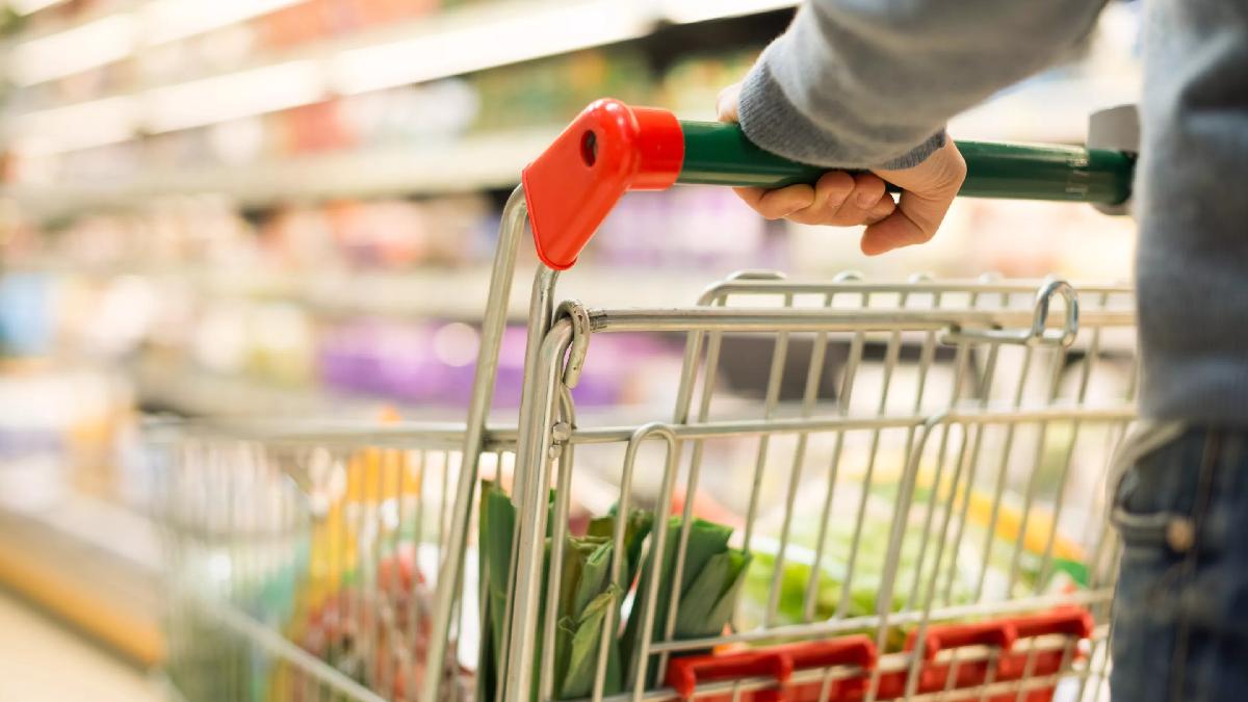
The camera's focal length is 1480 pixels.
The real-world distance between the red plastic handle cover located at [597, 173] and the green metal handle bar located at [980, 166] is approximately 23.8 cm.
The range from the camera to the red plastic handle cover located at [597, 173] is 72.0 cm.
